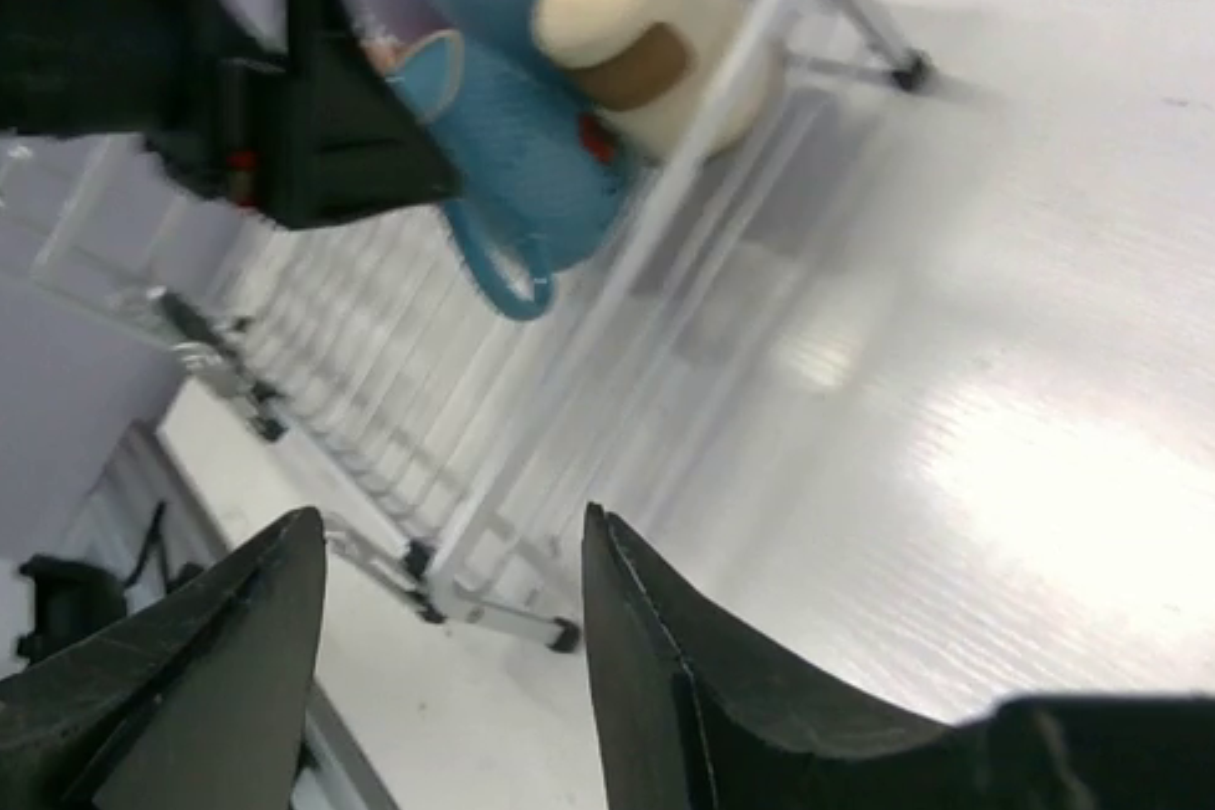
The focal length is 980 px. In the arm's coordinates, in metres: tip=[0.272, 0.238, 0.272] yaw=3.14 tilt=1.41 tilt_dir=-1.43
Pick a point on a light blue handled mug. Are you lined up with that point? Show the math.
Light blue handled mug: pixel (550, 177)
Spot straight below the gripper: (1008, 737)
Offset right in the picture ≈ -0.105 m
Offset up in the picture ≈ 0.235 m
Picture right, in the arm's axes = (cos(yaw), sin(yaw)) = (cos(3.14), sin(3.14)) = (-1.000, 0.002)
Picture up, in the arm's axes = (-sin(yaw), cos(yaw)) = (-0.002, -1.000)
Move = offset right × picture right + offset up × picture up = -0.105 × (-1.000, 0.002) + 0.235 × (-0.002, -1.000) = (0.105, -0.235) m
Goal = tip + move = (0.272, 0.238) + (0.105, -0.235) = (0.377, 0.003) m
Length of the move = √(0.105² + (-0.235)²) = 0.257 m
Lined up (within 0.02 m)? 0.257 ≥ 0.02, so no
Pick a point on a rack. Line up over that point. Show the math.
Rack: pixel (473, 426)
Spot straight below the gripper: (1008, 737)
Offset right in the picture ≈ -0.235 m
Offset up in the picture ≈ 0.191 m
Picture right, in the arm's axes = (cos(yaw), sin(yaw)) = (cos(3.14), sin(3.14)) = (-1.000, 0.002)
Picture up, in the arm's axes = (-sin(yaw), cos(yaw)) = (-0.002, -1.000)
Move = offset right × picture right + offset up × picture up = -0.235 × (-1.000, 0.002) + 0.191 × (-0.002, -1.000) = (0.235, -0.191) m
Goal = tip + move = (0.272, 0.238) + (0.235, -0.191) = (0.507, 0.047) m
Length of the move = √(0.235² + (-0.191)²) = 0.303 m
Lined up already (within 0.02 m)? 0.303 ≥ 0.02, so no
